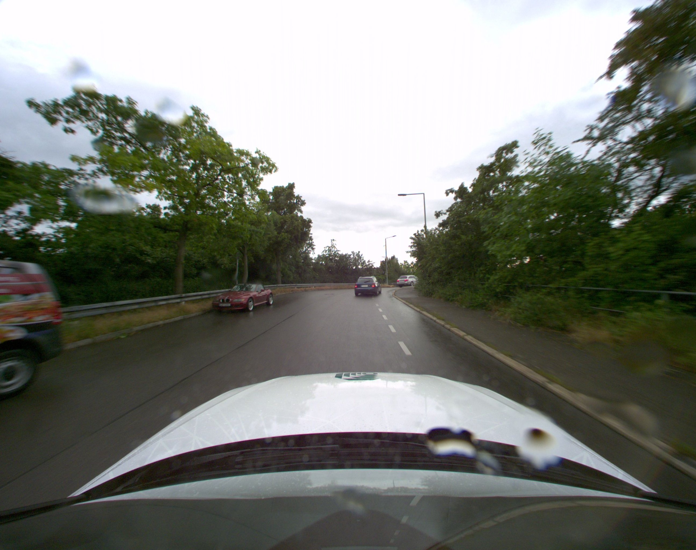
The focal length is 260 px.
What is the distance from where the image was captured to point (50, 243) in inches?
433

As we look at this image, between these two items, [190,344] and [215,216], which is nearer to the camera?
[190,344]

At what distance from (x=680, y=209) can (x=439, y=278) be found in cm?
1071

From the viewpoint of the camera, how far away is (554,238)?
7094 mm

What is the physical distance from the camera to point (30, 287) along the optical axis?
386 cm

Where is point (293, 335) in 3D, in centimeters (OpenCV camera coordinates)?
(-156, 159, 678)

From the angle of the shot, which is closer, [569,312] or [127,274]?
[569,312]

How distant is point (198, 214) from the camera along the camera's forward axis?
426 inches

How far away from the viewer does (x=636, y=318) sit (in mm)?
4350

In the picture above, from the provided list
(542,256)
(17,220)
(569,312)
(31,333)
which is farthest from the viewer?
(17,220)

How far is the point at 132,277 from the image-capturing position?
47.9 ft

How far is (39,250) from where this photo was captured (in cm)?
1031

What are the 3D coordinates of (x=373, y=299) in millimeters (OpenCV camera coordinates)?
(1276, 1580, 16048)

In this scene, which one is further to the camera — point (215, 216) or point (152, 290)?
point (152, 290)

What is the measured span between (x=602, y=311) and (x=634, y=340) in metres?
1.55

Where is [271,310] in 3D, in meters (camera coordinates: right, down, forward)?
(-3.75, 1.67, 11.93)

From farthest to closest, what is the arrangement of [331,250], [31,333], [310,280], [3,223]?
[331,250] → [310,280] → [3,223] → [31,333]

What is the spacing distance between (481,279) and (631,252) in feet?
22.4

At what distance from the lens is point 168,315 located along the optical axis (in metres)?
9.49

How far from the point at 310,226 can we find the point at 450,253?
55.2 ft

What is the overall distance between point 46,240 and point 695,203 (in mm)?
20612

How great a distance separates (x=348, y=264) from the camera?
40052 millimetres

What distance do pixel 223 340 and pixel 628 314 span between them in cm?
797
